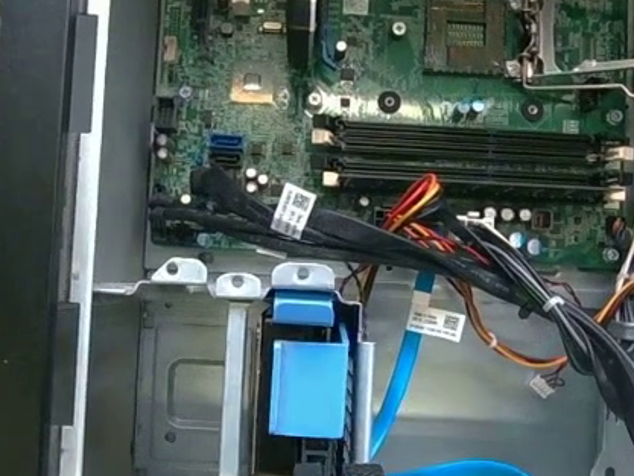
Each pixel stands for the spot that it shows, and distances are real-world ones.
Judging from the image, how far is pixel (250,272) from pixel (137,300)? They're about 5.9 centimetres apart.
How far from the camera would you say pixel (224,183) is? Pixel (224,183) sits about 25.4 centimetres away.
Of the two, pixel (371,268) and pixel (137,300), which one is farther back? It would be pixel (137,300).
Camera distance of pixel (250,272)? Pixel (250,272) sits about 31.8 centimetres away.
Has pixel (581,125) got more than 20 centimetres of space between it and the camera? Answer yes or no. yes
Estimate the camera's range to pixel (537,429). I'd say 32.4 centimetres.
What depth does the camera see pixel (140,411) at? Close to 31.1 centimetres.
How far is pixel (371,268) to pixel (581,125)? approx 14.8 centimetres
